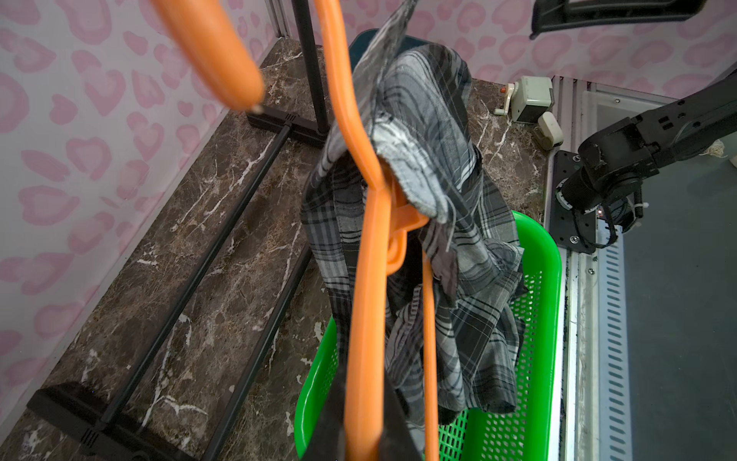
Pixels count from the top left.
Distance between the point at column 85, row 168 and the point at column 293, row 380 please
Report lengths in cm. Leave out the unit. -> 45.8
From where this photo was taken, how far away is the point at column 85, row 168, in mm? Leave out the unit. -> 413
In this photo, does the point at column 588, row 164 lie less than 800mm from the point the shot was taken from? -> Yep
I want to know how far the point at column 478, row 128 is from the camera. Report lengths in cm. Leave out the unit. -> 57.0
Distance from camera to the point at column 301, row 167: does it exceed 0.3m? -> Yep
